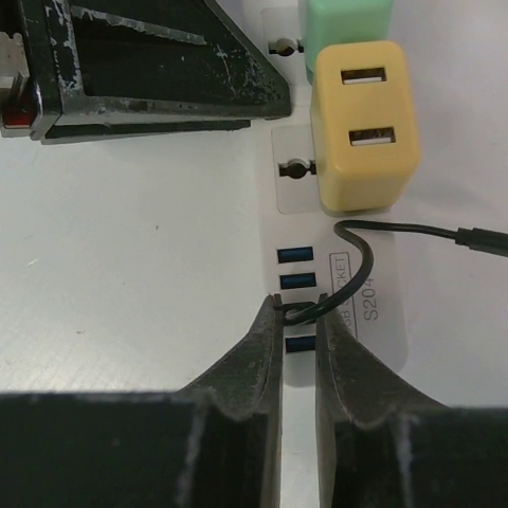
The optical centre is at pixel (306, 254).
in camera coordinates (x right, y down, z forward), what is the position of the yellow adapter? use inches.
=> (0.6, -1.5, 4.8)
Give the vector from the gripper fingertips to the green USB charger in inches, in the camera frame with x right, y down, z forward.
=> (0.5, -3.3, -0.7)
